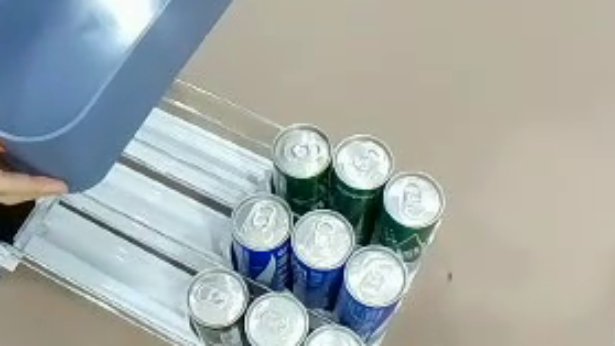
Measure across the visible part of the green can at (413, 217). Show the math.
Actual size: about 5.0 cm
Opposite edges: (381, 201), (434, 228)
Apparent size = sqrt((434 - 381)^2 + (228 - 201)^2) = 59 px
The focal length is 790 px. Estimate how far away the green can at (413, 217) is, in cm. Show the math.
Distance = focal length * actual size / apparent size = 790 * 5.0 / 59 = 66.9 cm
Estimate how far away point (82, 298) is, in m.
0.79
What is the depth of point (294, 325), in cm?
63.1
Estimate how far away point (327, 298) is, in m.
0.68
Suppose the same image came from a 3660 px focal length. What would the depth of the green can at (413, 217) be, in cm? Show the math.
Distance = focal length * actual size / apparent size = 3660 * 5.0 / 59 = 310.2 cm
